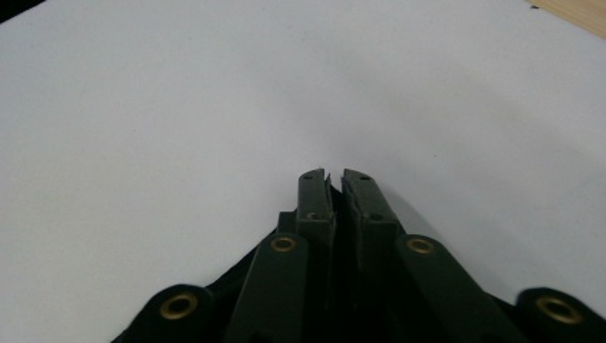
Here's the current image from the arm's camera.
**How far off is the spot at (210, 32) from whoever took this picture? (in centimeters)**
16.7 cm

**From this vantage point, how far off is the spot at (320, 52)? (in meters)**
0.152 m

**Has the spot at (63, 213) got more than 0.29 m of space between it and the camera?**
no

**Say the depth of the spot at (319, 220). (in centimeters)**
7.5 cm

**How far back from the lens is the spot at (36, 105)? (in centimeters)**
15.8 cm

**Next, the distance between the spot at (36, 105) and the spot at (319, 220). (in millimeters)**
169 mm

